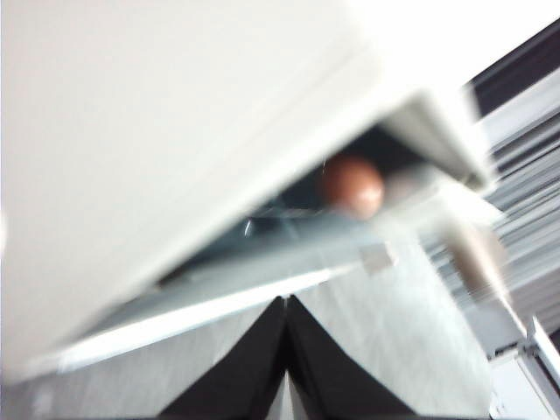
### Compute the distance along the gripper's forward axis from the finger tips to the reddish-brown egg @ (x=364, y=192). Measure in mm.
181 mm.

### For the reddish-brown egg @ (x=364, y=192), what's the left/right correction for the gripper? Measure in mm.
58 mm to the right.

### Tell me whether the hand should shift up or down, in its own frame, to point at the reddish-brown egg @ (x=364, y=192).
Down.

